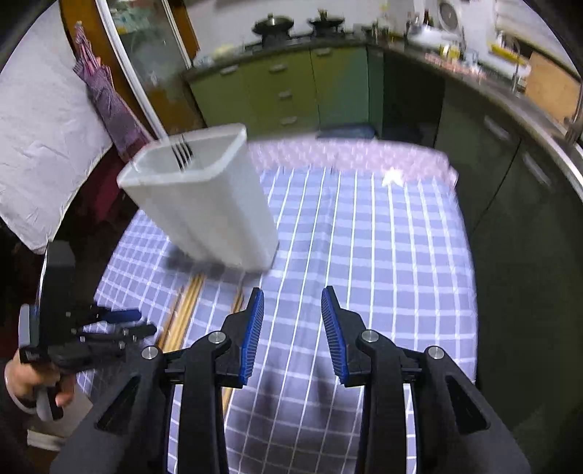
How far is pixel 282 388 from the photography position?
0.631ft

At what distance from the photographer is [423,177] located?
311mm

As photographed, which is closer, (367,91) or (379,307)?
(379,307)

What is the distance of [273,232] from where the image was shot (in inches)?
10.63

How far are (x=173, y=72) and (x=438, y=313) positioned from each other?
1.76 m

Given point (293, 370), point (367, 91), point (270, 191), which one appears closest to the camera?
point (293, 370)

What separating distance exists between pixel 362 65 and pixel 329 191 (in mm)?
1493

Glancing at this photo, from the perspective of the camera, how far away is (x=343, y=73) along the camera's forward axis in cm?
122.4

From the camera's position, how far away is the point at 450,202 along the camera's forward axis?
0.28 metres

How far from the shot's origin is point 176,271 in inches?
11.79

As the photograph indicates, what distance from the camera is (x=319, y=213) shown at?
0.31 m

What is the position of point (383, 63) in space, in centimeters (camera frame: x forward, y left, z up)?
(91.9, -54.7, 103.2)

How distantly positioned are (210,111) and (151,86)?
2.029 feet

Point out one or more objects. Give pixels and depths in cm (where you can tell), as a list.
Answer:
- dark counter (510, 153)
- table (364, 226): 28.3 cm
- white sheet (39, 127)
- fork (182, 155): 20.3 cm

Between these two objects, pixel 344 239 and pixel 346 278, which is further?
pixel 344 239

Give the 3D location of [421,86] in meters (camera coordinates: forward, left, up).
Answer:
(0.674, -0.569, 0.670)

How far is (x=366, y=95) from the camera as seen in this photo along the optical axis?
136.9 centimetres

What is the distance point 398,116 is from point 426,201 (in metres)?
1.07
